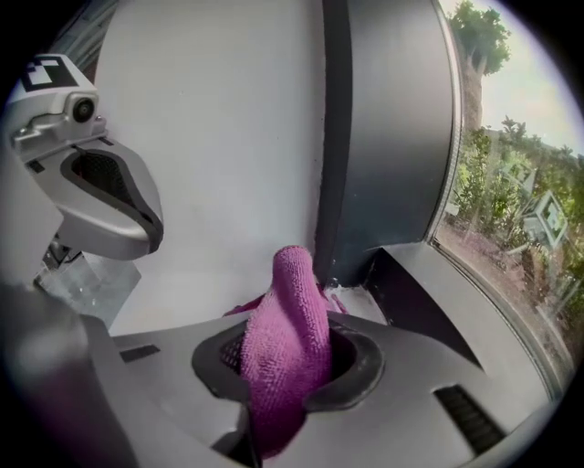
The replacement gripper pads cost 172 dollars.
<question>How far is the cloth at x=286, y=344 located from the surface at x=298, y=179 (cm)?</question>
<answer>11.8 centimetres</answer>
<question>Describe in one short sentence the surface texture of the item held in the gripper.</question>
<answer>It has a fuzzy, nubby texture like terry or microfibre.</answer>
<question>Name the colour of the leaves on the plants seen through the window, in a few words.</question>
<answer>Green</answer>
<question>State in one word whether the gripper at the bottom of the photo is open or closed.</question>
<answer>Closed</answer>
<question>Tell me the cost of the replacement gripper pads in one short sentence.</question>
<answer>The replacement gripper pads cost 172 dollars.</answer>
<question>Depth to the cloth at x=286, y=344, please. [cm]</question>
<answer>5.7 centimetres</answer>
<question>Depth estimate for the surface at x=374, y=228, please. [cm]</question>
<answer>9.8 centimetres</answer>
